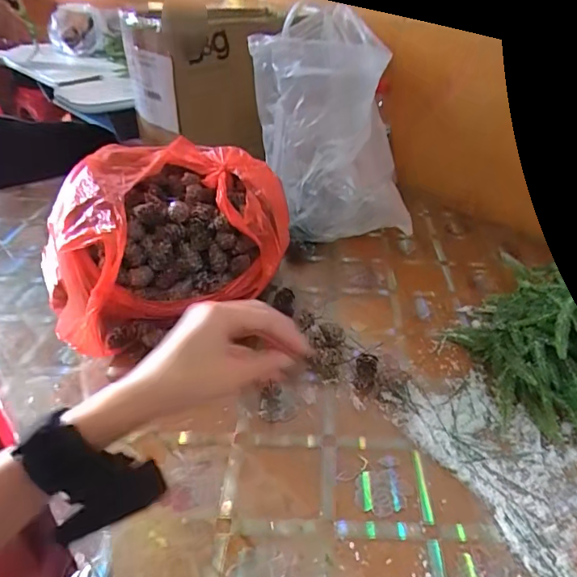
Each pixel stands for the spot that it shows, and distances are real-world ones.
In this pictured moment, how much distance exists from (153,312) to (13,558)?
59.2 centimetres

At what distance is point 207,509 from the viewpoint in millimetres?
373

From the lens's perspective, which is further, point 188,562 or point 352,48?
point 352,48

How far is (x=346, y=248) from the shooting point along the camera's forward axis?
2.329 feet

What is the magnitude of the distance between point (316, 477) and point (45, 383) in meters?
0.30

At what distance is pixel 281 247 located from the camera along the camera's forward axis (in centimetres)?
51.4

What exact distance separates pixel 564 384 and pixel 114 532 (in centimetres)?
44.2

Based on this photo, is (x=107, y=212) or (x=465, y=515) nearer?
(x=465, y=515)

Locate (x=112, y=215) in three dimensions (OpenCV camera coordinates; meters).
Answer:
(-0.183, -0.076, 0.487)

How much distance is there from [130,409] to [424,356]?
35.0 centimetres

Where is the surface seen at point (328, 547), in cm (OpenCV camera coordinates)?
(3.1, 19.9, 35.1)

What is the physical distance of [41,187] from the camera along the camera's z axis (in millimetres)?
800

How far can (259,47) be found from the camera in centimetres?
65.9

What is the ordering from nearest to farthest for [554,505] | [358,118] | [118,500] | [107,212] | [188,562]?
1. [118,500]
2. [188,562]
3. [554,505]
4. [107,212]
5. [358,118]

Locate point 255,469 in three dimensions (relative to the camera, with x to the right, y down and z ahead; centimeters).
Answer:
(-2.9, 15.9, 40.4)

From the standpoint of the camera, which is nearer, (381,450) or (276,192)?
(381,450)

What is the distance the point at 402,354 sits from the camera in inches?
20.82

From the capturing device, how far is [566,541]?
0.36m

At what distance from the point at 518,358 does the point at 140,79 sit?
2.648 feet

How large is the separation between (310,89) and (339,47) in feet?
0.31

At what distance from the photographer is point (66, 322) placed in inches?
18.92

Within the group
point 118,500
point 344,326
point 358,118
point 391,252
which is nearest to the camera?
point 118,500

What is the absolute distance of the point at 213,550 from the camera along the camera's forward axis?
0.35 meters
